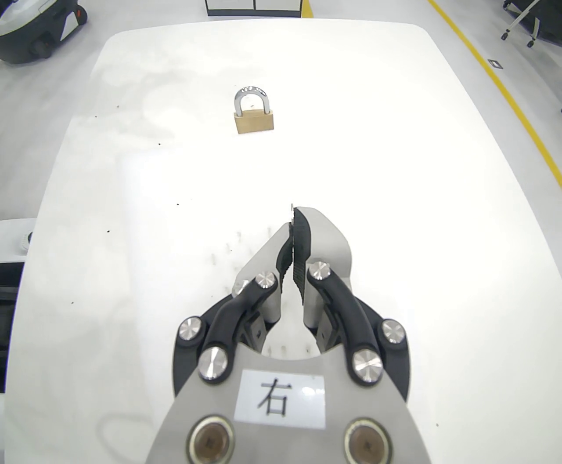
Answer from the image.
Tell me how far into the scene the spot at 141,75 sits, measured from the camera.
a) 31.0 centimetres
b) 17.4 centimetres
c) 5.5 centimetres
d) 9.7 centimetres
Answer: a
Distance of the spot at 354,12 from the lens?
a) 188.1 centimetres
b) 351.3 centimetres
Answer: a
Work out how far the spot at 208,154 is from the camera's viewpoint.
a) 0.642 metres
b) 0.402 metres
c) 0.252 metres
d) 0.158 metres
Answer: c
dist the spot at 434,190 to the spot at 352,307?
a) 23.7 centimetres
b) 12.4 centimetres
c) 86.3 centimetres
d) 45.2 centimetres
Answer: a
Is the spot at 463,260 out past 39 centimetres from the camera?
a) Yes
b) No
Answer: b
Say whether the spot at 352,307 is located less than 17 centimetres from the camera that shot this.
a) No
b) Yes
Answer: b
